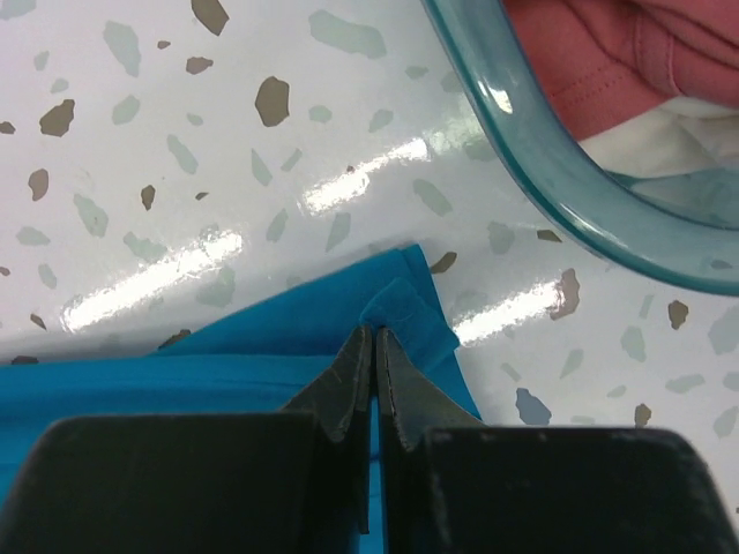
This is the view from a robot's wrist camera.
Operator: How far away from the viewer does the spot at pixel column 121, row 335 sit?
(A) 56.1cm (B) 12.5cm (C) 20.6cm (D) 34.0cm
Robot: C
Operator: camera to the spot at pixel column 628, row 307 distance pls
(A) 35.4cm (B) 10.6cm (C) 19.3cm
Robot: C
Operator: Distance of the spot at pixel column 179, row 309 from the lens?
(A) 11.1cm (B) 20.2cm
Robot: B
